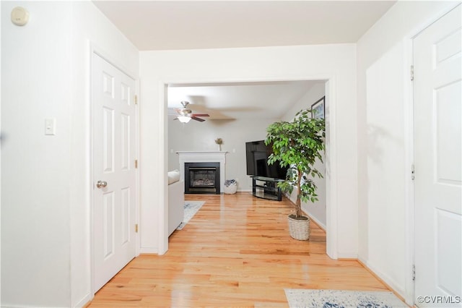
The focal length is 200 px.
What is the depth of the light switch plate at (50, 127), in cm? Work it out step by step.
Endpoints: (50, 118), (50, 135)
Actual size ≈ 12.3 cm
Apparent size = 135 - 118 = 17 px
Depth = focal length · actual size / apparent size = 200 · 12.3 / 17 = 144.7 cm
